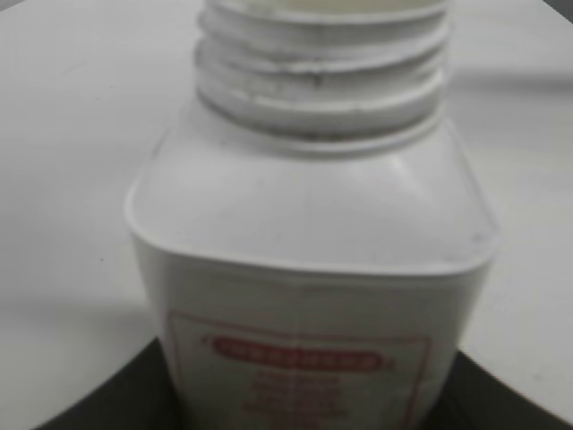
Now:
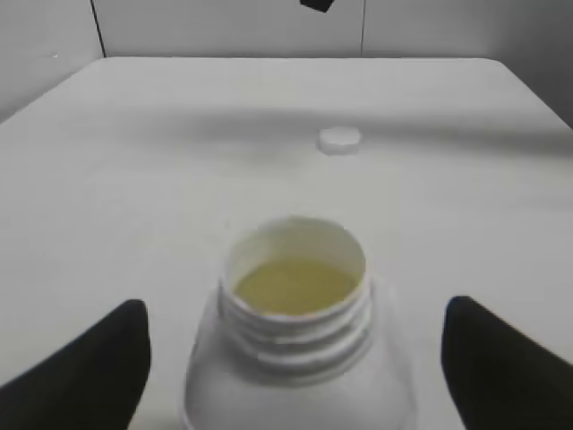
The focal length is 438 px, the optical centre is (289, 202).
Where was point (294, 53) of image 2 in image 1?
out of view
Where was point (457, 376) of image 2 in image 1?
on the gripper
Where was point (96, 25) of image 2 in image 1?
out of view
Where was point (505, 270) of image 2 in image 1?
[560, 196]
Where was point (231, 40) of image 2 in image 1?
out of view
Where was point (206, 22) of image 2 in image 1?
out of view
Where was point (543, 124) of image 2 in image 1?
out of view
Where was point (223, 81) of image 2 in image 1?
out of view
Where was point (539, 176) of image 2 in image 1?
out of view
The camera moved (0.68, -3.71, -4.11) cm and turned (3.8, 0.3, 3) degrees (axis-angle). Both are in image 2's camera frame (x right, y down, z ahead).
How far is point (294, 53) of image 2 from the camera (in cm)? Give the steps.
Match in image 1: out of view, so can't triangulate
Depth: about 61.3 cm
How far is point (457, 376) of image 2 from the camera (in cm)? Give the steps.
Match in image 1: it moves with the camera, so can't triangulate
Depth: about 9.7 cm
